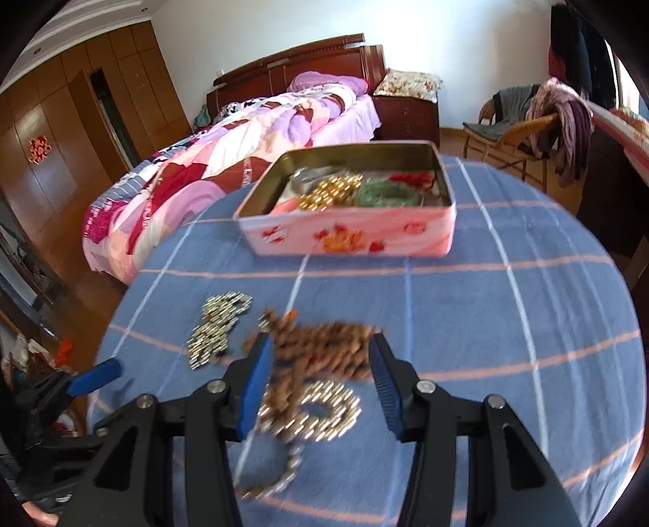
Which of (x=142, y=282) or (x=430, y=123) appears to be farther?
(x=430, y=123)

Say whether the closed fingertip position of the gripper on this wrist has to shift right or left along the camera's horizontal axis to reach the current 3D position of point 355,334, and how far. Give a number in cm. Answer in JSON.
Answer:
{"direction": "right", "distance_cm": 2.2}

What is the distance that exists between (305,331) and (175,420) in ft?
0.333

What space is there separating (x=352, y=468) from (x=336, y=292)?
0.129 meters

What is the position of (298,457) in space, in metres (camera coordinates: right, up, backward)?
(-0.010, -0.104, -0.115)

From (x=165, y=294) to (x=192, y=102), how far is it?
11.833ft

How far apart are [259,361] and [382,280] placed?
0.128m

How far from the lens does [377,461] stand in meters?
0.106

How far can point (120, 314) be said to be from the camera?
236mm

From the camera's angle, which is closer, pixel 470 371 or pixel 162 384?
pixel 470 371

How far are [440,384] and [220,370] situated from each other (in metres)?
0.154

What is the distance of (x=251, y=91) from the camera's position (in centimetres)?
200.7

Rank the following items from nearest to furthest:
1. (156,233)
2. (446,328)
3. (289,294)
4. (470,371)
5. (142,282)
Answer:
(470,371) < (446,328) < (289,294) < (142,282) < (156,233)

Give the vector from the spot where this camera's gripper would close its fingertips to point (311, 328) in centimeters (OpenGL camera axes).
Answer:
(-0.4, 0.4, -2.8)

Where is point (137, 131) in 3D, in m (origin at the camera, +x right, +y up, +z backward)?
(-2.208, 1.795, -2.065)

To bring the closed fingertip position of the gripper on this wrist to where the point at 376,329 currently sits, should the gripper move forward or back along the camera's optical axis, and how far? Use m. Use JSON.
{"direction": "forward", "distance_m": 0.037}

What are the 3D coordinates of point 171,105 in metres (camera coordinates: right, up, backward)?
(-2.008, 2.369, -2.376)

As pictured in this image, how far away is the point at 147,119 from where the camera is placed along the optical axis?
2132 millimetres

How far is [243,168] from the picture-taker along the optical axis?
631 mm

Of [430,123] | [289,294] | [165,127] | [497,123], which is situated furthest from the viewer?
[165,127]

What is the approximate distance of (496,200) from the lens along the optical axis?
215 millimetres

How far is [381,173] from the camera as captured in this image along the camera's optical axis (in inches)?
11.65

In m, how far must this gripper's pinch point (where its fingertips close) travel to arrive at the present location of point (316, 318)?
0.055

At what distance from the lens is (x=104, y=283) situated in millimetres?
1564

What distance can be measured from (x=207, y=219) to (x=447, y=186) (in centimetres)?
29.9

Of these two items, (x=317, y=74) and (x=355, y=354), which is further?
(x=317, y=74)

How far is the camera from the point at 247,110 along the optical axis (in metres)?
1.290
